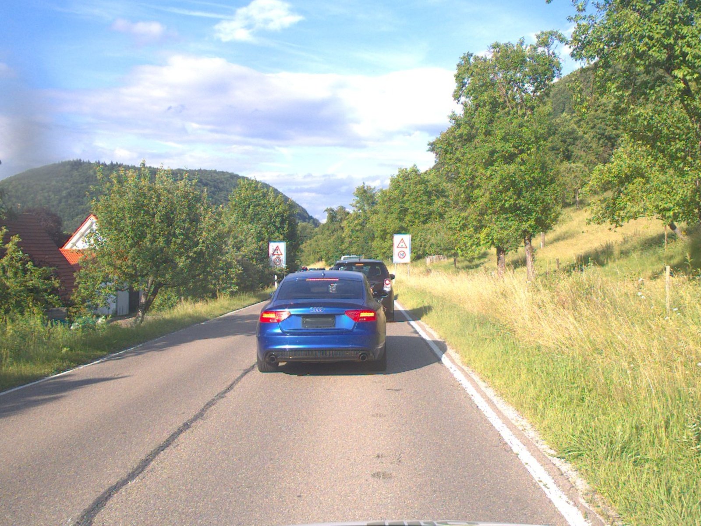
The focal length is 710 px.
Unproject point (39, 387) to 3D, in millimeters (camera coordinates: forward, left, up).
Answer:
(9694, 4159, -1584)

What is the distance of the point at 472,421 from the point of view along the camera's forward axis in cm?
680

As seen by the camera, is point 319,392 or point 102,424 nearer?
point 102,424

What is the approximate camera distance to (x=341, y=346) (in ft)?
29.7

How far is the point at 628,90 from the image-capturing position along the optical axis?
13063 mm

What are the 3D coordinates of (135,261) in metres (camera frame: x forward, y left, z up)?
(30.23, 9.03, 0.06)

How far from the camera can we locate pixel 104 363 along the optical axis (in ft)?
39.6

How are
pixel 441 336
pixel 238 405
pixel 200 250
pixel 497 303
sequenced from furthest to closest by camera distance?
pixel 200 250
pixel 497 303
pixel 441 336
pixel 238 405

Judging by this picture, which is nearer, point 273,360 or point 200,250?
point 273,360

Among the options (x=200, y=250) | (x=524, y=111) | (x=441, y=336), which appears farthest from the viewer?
(x=200, y=250)

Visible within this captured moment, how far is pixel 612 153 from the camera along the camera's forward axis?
1019 inches

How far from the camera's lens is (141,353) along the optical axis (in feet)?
43.3

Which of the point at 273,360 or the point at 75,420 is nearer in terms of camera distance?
the point at 75,420

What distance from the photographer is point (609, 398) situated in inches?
276

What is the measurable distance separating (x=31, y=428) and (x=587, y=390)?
560 cm

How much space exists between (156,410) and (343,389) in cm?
223

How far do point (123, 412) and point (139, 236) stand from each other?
2327cm

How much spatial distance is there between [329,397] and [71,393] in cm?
329

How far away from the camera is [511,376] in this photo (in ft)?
29.0

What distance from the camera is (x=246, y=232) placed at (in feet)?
172

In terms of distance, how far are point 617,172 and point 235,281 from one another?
24.2 metres

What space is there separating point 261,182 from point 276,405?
181 ft

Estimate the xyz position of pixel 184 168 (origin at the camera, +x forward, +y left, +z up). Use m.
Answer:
(29.75, 6.87, 3.77)
